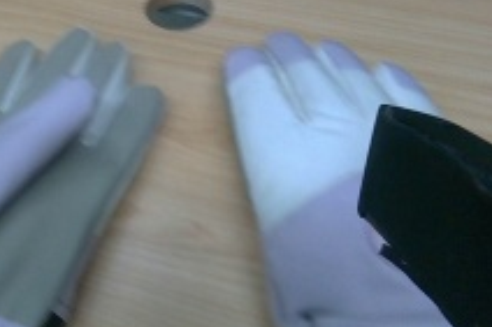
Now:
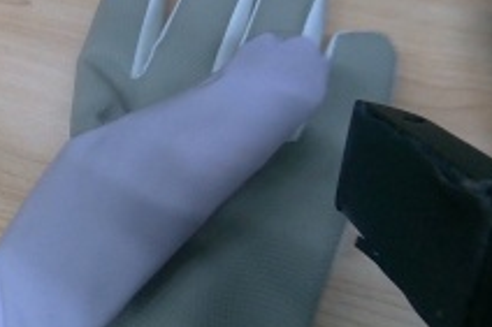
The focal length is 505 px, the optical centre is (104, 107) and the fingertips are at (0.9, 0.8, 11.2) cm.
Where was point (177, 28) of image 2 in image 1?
[35, 84]
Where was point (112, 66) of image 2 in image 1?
out of view
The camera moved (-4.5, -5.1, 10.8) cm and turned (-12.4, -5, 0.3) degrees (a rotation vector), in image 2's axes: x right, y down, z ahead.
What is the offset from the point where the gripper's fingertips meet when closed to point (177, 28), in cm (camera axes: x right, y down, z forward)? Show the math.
In image 1: (35, 84)
Lens distortion: small
With the camera's turn undone = (35, 84) rotated by (12.4, 5, -0.3) degrees = (78, -28)
Disparity in x = 78 - 177 = -99 px
Pixels from centre = 78 - 104 = -26 px
Depth = (focal length * move right - pixels from centre * move ahead) / disparity = (505 * (-4.5) - (-26) * 10.8) / (-99) = (-2272.5 - (-280.8)) / (-99) = -1991.7 / (-99) = 20.1 cm
Right of the camera = (x - centre x) * depth / focal length = (177 - 104) * 20.1 / 505 = 2.9 cm
Down from the camera = (y - centre y) * depth / focal length = (28 - 107) * 20.1 / 505 = -3.1 cm
From the fingertips = (right, down, depth) - fingertips = (2.9, -3.1, 20.1) - (0.9, 0.8, 11.2) = (2.0, -3.9, 8.9) cm
Is that point where the fingertips would close? no
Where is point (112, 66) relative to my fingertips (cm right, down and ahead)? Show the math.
In image 1: out of view, so can't triangulate
Depth by eye: about 19.3 cm
Right of the camera = (x - centre x) * depth / focal length = (112 - 104) * 19.3 / 505 = 0.3 cm
Down from the camera = (y - centre y) * depth / focal length = (66 - 107) * 19.3 / 505 = -1.6 cm
From the fingertips = (right, down, depth) - fingertips = (0.3, -1.6, 19.3) - (0.9, 0.8, 11.2) = (-0.6, -2.4, 8.1) cm
Is that point where the fingertips would close? no
